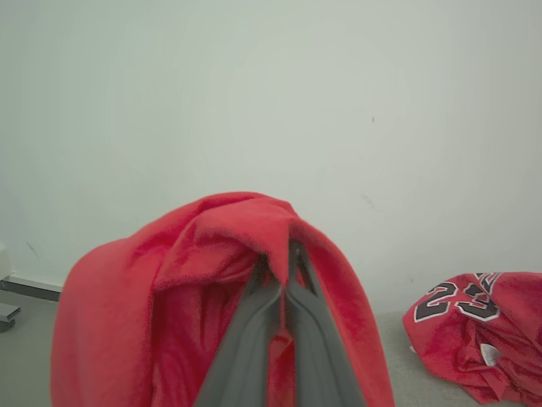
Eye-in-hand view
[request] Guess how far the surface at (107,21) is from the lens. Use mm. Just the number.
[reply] 607
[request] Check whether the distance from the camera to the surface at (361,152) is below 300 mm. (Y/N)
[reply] N
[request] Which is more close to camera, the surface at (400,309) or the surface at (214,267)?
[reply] surface at (214,267)
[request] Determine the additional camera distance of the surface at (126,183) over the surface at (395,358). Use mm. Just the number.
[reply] 367
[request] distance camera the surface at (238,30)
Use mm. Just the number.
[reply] 563
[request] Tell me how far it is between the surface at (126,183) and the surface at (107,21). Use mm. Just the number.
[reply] 327
